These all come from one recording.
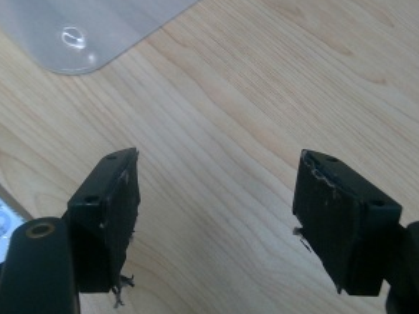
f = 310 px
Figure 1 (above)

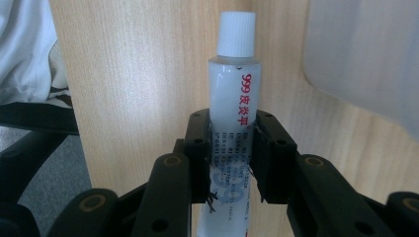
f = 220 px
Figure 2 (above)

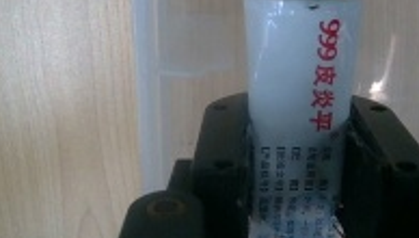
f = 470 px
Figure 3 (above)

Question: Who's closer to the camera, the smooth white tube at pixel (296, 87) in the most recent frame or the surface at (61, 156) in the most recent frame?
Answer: smooth white tube at pixel (296, 87) in the most recent frame

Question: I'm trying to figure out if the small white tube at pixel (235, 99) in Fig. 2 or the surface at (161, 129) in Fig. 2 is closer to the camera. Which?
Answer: small white tube at pixel (235, 99) in Fig. 2

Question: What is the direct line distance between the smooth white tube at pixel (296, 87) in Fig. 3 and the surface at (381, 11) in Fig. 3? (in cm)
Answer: 14.4

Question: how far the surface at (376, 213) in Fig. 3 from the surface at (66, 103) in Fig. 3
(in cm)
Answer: 17.6

